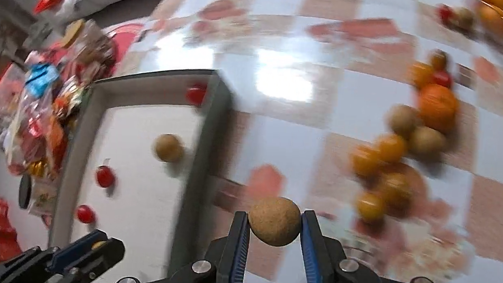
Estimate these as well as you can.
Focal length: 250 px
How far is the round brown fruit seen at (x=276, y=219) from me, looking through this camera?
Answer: Its depth is about 0.11 metres.
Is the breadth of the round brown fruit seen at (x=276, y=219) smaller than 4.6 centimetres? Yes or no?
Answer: Yes.
